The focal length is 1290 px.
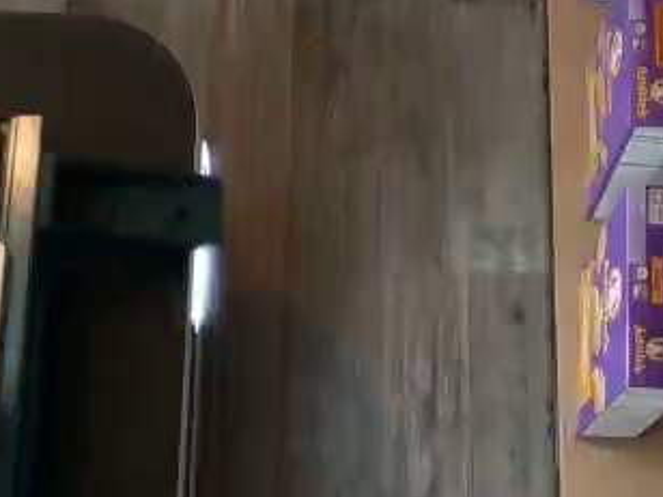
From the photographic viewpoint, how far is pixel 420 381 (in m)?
1.011

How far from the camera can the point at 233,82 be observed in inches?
43.10

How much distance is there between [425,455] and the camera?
39.25 inches

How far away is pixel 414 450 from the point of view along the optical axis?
99.8 centimetres
